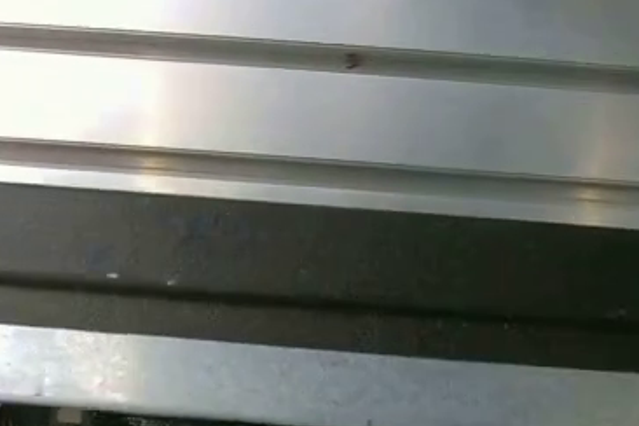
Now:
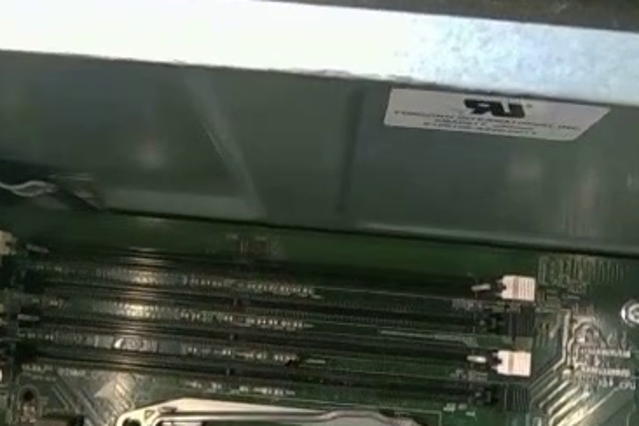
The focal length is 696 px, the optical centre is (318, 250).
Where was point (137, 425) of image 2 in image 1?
out of view
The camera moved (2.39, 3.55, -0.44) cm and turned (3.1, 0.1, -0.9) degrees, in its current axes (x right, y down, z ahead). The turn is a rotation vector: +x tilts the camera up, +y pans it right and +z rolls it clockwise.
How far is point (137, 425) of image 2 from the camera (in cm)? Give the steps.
In image 1: out of view, so can't triangulate
Depth ≈ 20.3 cm
